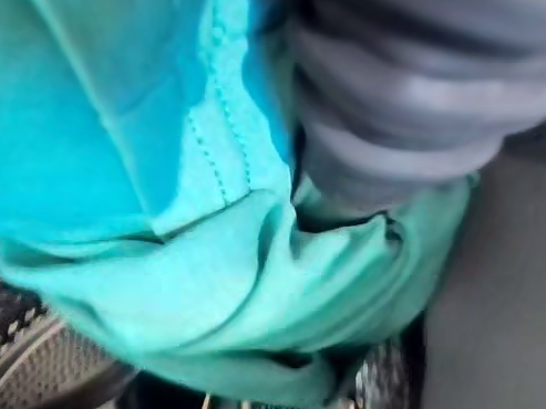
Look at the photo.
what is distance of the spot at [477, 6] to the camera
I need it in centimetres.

4.2 centimetres

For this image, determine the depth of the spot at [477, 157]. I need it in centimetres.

6.2 centimetres

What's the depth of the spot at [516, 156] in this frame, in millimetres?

85 millimetres

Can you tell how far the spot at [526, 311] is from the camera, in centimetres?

7.0 centimetres

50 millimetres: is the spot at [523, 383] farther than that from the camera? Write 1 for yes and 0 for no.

1

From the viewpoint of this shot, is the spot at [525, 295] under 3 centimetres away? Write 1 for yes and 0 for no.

0

